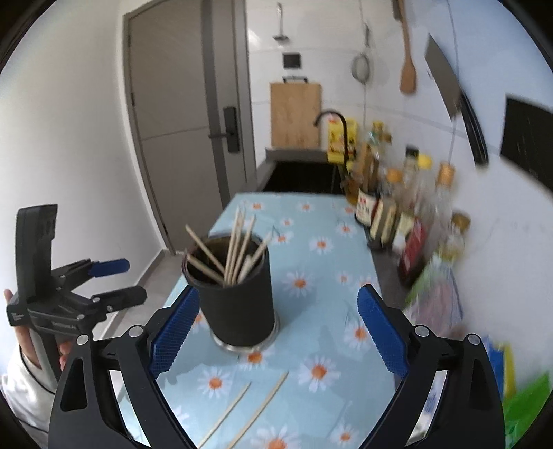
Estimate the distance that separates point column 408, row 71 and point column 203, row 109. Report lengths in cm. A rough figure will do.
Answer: 108 cm.
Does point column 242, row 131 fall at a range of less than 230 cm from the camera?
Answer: Yes.
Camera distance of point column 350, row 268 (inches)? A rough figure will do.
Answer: 17 in.
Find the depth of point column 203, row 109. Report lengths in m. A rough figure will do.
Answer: 1.06 m.
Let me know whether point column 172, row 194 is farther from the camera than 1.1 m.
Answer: Yes.
